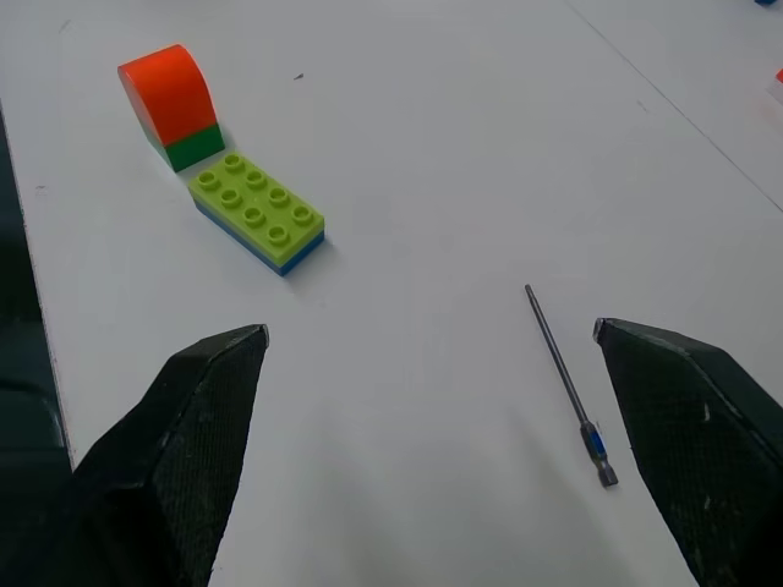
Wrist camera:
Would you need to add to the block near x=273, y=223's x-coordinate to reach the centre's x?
Yes.
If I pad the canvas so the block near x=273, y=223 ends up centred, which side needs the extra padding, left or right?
Left.
